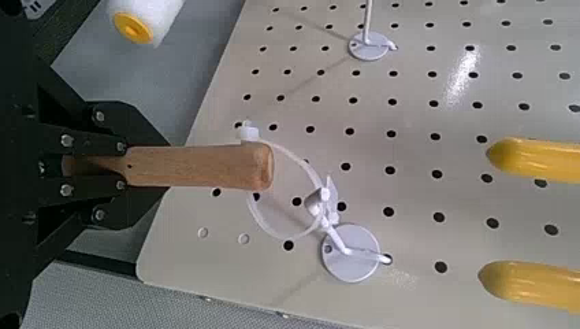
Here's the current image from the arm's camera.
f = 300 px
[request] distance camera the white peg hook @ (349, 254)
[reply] approx. 0.170 meters
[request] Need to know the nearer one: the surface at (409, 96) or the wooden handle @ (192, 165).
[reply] the wooden handle @ (192, 165)
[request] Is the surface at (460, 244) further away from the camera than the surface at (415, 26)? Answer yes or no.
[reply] no
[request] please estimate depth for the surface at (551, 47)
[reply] approx. 0.222 meters
